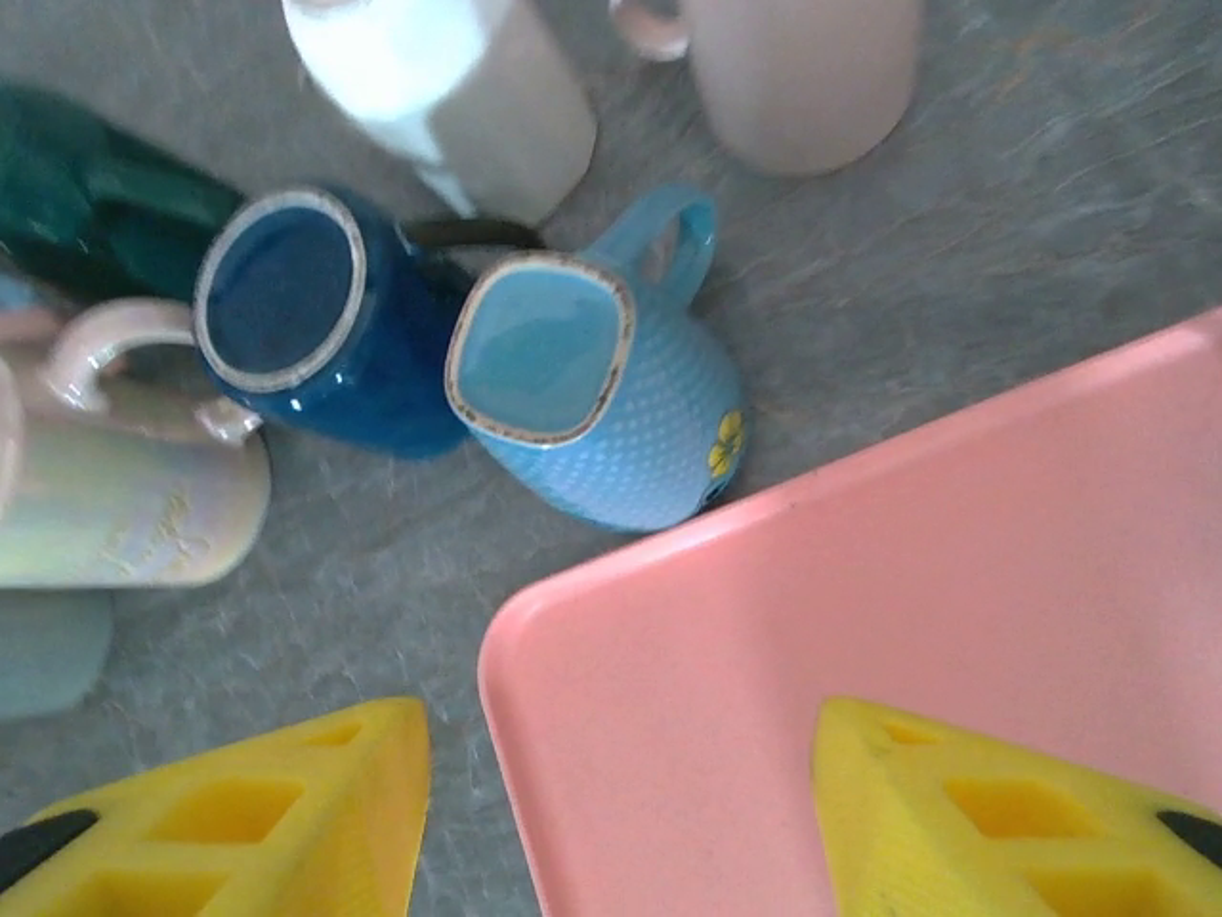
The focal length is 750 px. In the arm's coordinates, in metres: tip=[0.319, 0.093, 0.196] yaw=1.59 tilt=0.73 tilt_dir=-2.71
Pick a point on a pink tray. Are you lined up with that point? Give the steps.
Pink tray: at (917, 633)
Spot straight below the gripper: (793, 655)
Error right in the picture ≈ 0.040 m
Error up in the picture ≈ 0.008 m
Picture right, in the arm's axes = (cos(yaw), sin(yaw)) = (cos(1.59), sin(1.59)) = (-0.019, 1.000)
Picture up, in the arm's axes = (-sin(yaw), cos(yaw)) = (-1.000, -0.019)
Move = error right × picture right + error up × picture up = 0.040 × (-0.019, 1.000) + 0.008 × (-1.000, -0.019) = (-0.009, 0.040) m
New position = tip + move = (0.319, 0.093) + (-0.009, 0.040) = (0.310, 0.133) m
Length of the move = √((-0.009)² + 0.040²) = 0.041 m
Lined up (within 0.02 m)? 0.041 ≥ 0.02, so no
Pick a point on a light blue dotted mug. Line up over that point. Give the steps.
Light blue dotted mug: at (611, 402)
Spot straight below the gripper: (793, 655)
Error right in the picture ≈ -0.029 m
Error up in the picture ≈ 0.066 m
Picture right, in the arm's axes = (cos(yaw), sin(yaw)) = (cos(1.59), sin(1.59)) = (-0.019, 1.000)
Picture up, in the arm's axes = (-sin(yaw), cos(yaw)) = (-1.000, -0.019)
Move = error right × picture right + error up × picture up = -0.029 × (-0.019, 1.000) + 0.066 × (-1.000, -0.019) = (-0.065, -0.030) m
New position = tip + move = (0.319, 0.093) + (-0.065, -0.030) = (0.254, 0.063) m
Length of the move = √((-0.065)² + (-0.030)²) = 0.072 m
Already lined up (within 0.02 m)? 0.072 ≥ 0.02, so no
